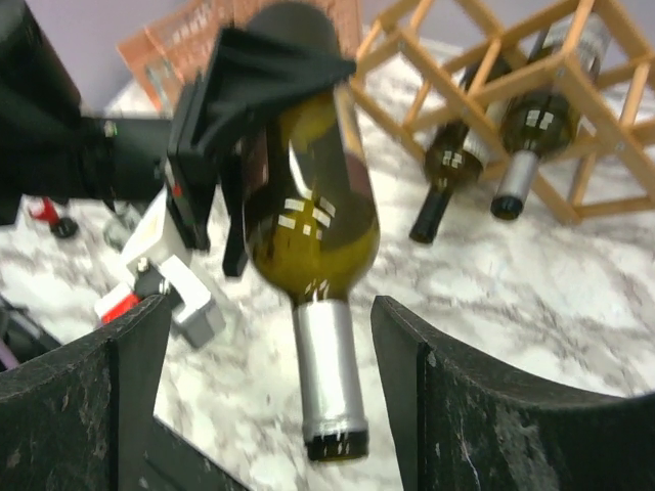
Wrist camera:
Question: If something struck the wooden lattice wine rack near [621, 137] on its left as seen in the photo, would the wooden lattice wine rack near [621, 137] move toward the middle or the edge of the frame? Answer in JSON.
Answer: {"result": "the edge"}

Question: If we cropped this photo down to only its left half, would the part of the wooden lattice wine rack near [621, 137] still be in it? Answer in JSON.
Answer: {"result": "no"}

